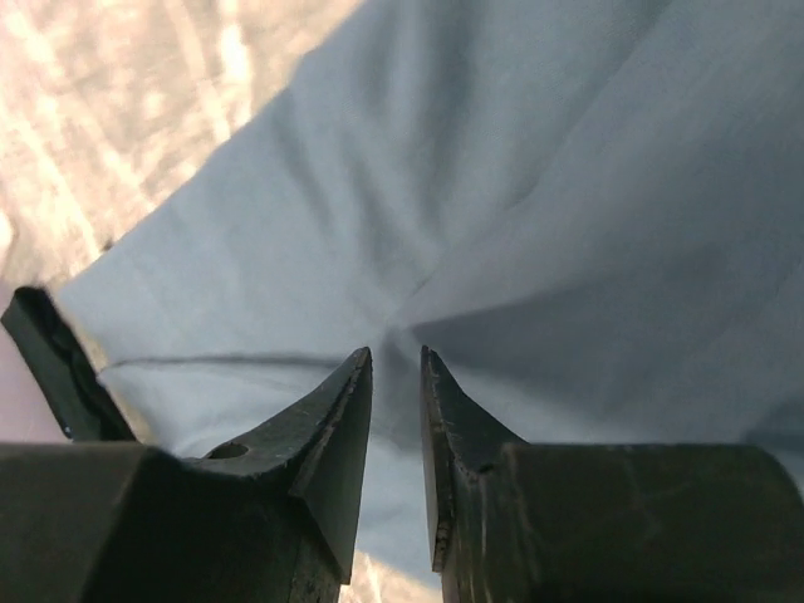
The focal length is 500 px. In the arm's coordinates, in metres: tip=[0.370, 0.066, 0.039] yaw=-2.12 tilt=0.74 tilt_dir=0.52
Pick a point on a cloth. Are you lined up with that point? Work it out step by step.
Cloth: at (548, 191)
Going straight down, the gripper lands at: (442, 325)
Offset right in the image ≈ 0.028 m
Offset up in the image ≈ 0.051 m
Image right, in the arm's axes = (cos(yaw), sin(yaw)) = (cos(-2.12), sin(-2.12)) = (-0.522, -0.853)
Image up, in the arm's axes = (-sin(yaw), cos(yaw)) = (0.853, -0.522)
Move = offset right · image right + offset up · image up = 0.028 · (-0.522, -0.853) + 0.051 · (0.853, -0.522) = (0.029, -0.051) m
Goal = tip + move = (0.370, 0.066) + (0.029, -0.051) = (0.399, 0.015) m
Length of the move = √(0.029² + (-0.051)²) = 0.059 m
Lined up (within 0.02 m)? 0.059 ≥ 0.02, so no
